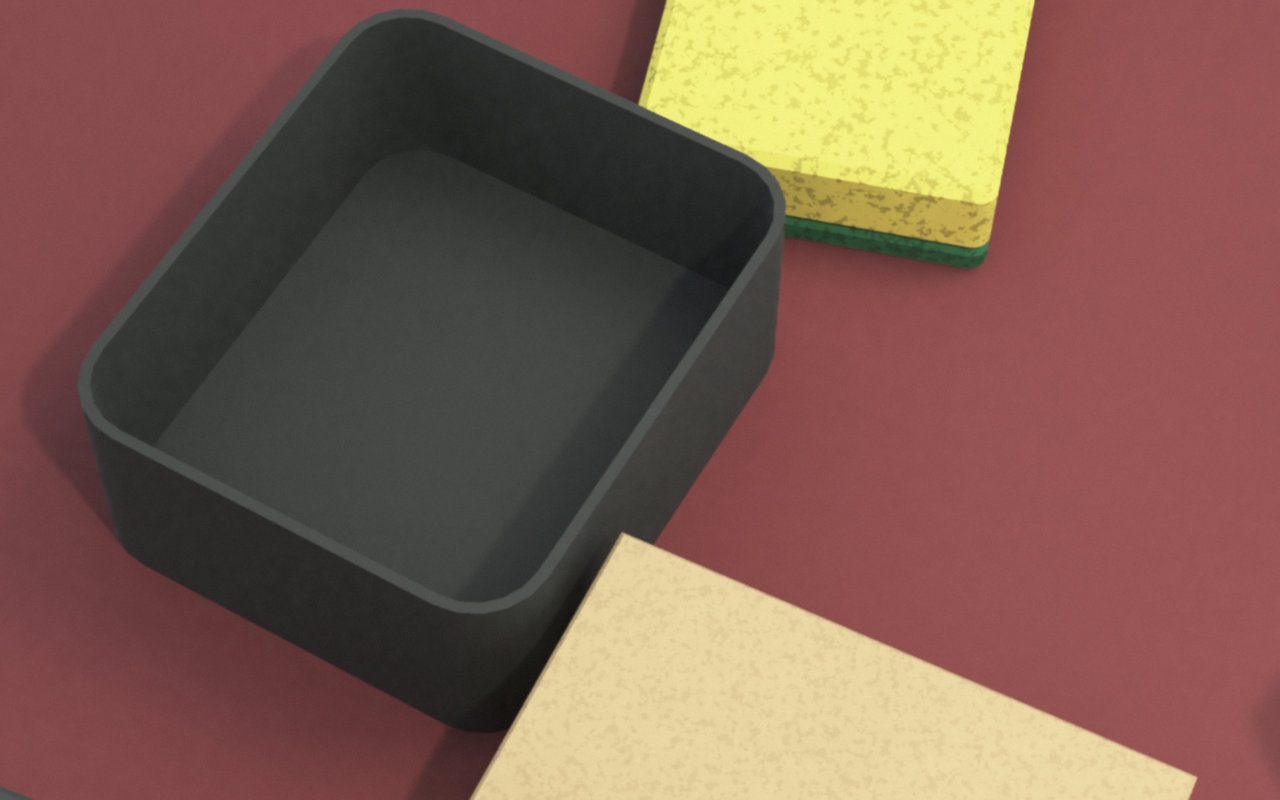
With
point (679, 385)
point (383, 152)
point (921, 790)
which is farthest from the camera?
point (383, 152)

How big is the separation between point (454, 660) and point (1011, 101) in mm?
160

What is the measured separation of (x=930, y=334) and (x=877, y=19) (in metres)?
0.06

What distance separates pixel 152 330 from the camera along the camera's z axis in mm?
544

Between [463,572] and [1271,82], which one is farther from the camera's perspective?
[1271,82]

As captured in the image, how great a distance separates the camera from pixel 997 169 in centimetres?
57.8

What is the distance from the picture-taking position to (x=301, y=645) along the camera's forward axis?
54.6 centimetres

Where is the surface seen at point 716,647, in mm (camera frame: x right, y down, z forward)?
(13, 41, 504)

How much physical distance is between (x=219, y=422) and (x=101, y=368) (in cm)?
4.2

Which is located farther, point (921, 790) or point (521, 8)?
point (521, 8)

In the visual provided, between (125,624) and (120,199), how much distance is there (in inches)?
3.73

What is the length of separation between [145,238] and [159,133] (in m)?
0.03

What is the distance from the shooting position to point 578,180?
1.922 feet

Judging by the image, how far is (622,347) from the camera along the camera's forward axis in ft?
1.90

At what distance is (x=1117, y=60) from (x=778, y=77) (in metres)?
0.08

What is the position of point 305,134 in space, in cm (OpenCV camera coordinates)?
(-6.2, -4.9, 56.7)

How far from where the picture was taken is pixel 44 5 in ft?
2.06

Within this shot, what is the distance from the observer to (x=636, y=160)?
570mm

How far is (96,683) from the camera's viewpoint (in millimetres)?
543

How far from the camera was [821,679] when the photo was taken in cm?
50.1

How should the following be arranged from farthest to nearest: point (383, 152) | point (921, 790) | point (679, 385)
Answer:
point (383, 152)
point (679, 385)
point (921, 790)

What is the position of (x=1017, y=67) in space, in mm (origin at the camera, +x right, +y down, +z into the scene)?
(73, -64, 592)
